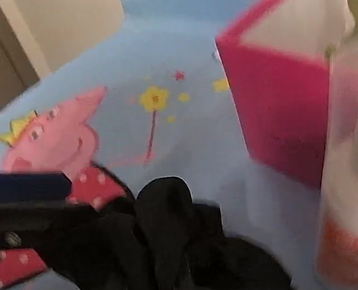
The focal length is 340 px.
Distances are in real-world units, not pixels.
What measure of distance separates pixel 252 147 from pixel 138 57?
22.2 centimetres

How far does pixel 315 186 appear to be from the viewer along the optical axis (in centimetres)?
19.0

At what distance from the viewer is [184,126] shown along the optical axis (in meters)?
0.269

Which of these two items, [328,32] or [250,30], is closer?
[250,30]

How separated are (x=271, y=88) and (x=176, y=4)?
339 mm

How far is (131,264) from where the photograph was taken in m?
0.102

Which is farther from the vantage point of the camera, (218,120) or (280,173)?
(218,120)

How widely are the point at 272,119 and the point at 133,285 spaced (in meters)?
0.120

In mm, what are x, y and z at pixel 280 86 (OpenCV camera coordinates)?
(49, -28, 155)

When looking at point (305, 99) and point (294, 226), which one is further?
point (294, 226)

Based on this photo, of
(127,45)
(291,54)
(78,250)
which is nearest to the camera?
(78,250)

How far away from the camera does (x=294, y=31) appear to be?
21.3cm

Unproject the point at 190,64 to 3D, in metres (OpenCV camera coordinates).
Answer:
(0.012, -0.083, 0.340)

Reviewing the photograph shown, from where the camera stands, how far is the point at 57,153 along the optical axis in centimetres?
28.6

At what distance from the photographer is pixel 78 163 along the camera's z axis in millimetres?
269

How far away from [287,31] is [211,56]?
0.473 feet

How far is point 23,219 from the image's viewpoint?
11.4 centimetres

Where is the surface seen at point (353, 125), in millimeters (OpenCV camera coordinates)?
(49, -6, 85)

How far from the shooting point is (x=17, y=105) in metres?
0.379

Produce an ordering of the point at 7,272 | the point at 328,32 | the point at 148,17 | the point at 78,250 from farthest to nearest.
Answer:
1. the point at 148,17
2. the point at 328,32
3. the point at 7,272
4. the point at 78,250

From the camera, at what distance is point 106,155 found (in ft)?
0.877

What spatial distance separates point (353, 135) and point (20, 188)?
0.154 meters

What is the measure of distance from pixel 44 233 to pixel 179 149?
14.6 cm
